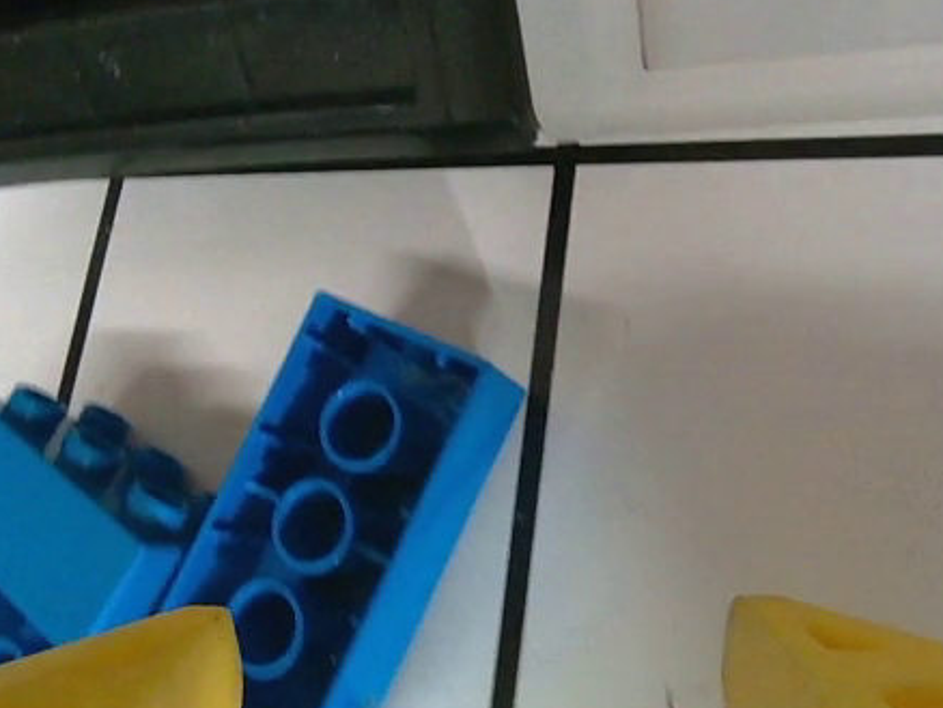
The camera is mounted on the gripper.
After a pan to centre the blue lego at x=78, y=519 that goes twice as far as needed, on which side of centre does the blue lego at x=78, y=519 end up, left or right? Right
Drawing a vertical line through the blue brick at x=356, y=478, how many of the blue lego at x=78, y=519 and the blue brick at x=356, y=478 lie strictly to its right in the picture: none or one? None
